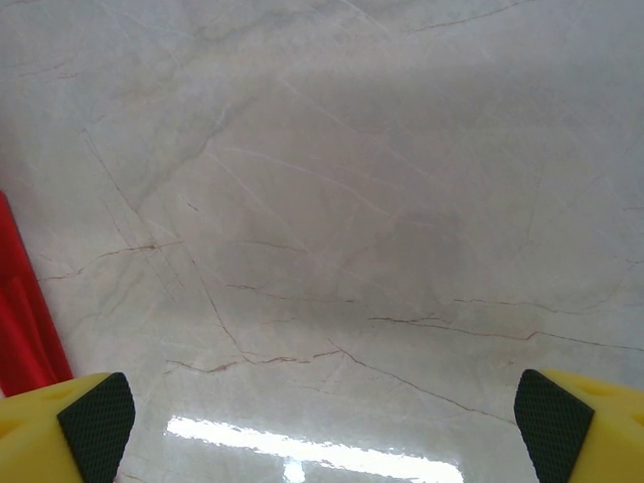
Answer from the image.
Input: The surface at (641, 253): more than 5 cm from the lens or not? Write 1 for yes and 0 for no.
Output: 1
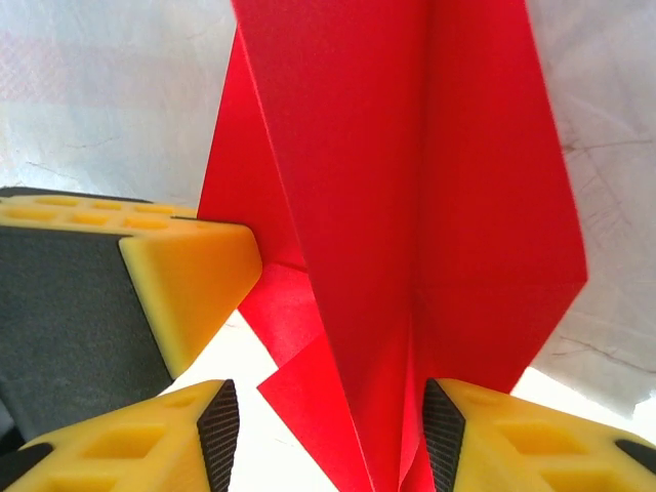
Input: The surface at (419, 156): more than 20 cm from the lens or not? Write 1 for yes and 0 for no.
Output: 0
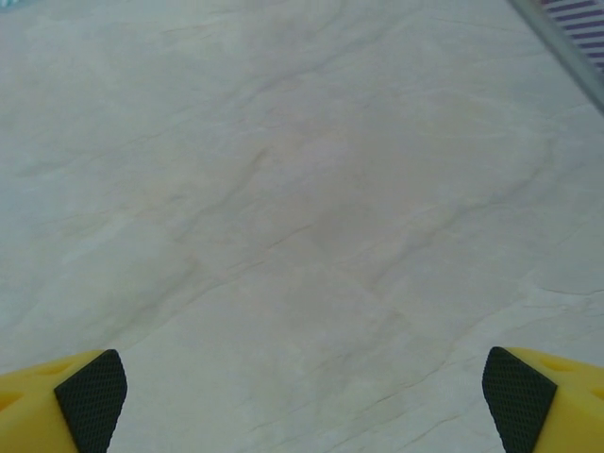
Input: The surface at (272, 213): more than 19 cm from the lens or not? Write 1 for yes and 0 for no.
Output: 1
